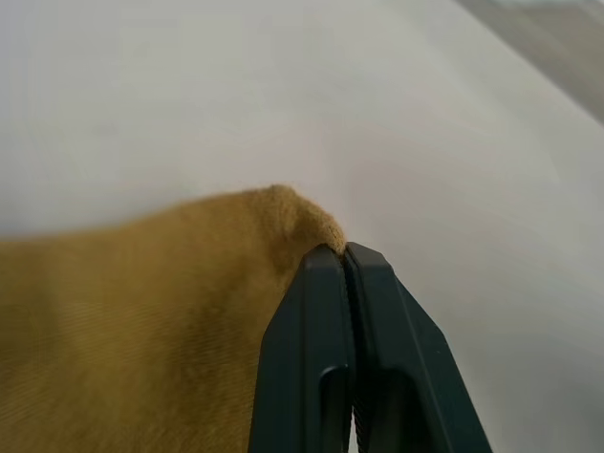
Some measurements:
Q1. How far away does the mustard sock seen at (x=141, y=321) sit from the point where this was shot?
[A] 105 millimeters
[B] 63 millimeters
A1. [A] 105 millimeters

Q2. Does point (x=264, y=192) lie farther from the camera than point (x=455, y=378)?
[A] No
[B] Yes
A2. [B] Yes

Q3. Quick one: depth of point (x=485, y=30)?
[A] 47 millimeters
[B] 371 millimeters
[C] 187 millimeters
[D] 94 millimeters
A3. [B] 371 millimeters

Q4. How far back from the lens is point (x=157, y=302)?
[A] 192 millimeters
[B] 108 millimeters
[C] 339 millimeters
A4. [B] 108 millimeters

Q5. At what distance from the camera does point (x=330, y=331) appear?
[A] 63 millimeters
[B] 33 millimeters
A5. [A] 63 millimeters

Q6. Please tell me the depth of point (x=547, y=88) as seen from the camera.
[A] 330 millimeters
[B] 230 millimeters
A6. [A] 330 millimeters

Q7. Find the distance between point (x=358, y=389) and the camera.
[A] 63 millimeters
[B] 510 millimeters
[C] 127 millimeters
[D] 255 millimeters
A7. [A] 63 millimeters

